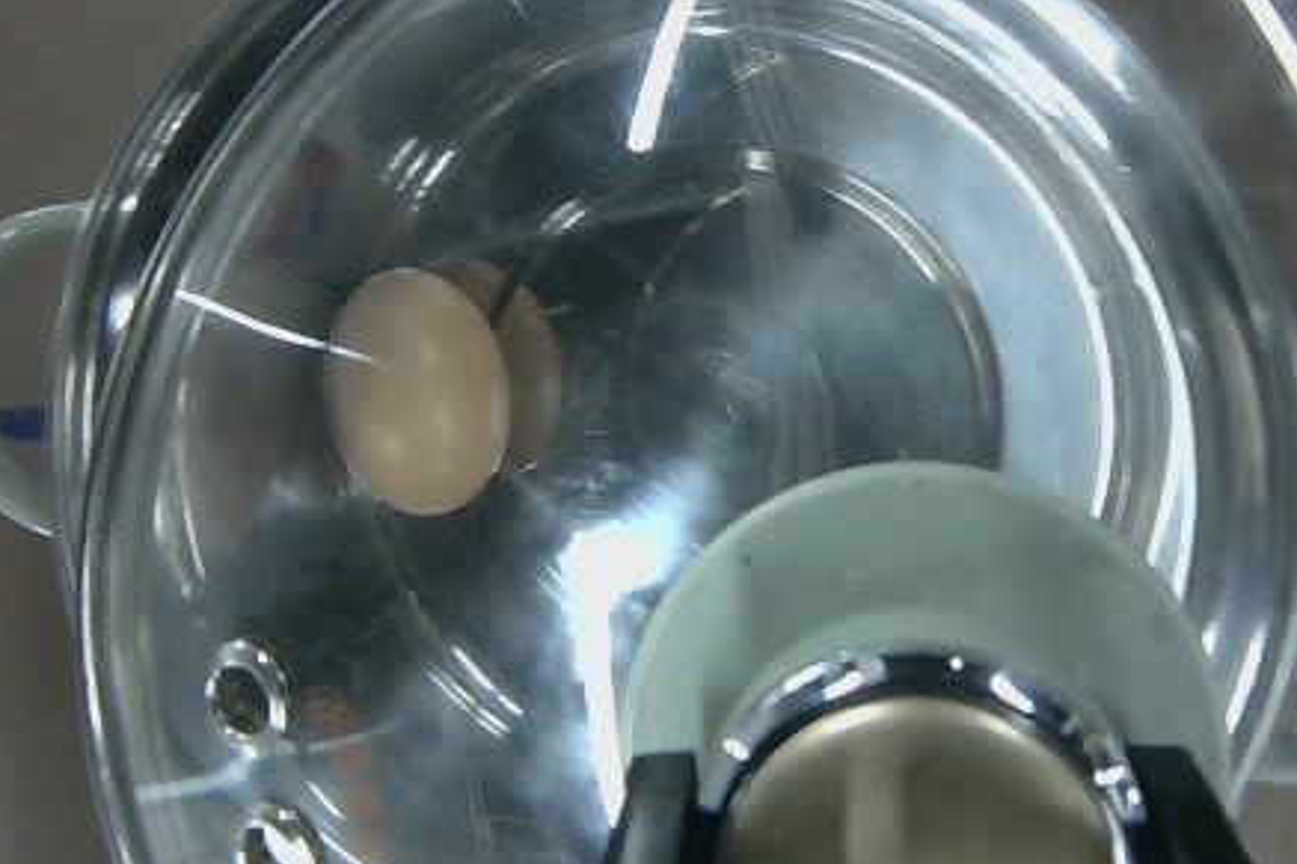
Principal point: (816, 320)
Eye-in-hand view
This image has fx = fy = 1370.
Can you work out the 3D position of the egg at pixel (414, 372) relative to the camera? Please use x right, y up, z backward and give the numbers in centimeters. (-7.3, -0.9, -24.9)
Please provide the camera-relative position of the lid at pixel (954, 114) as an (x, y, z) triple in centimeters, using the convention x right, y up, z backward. (2.6, 3.9, -26.2)
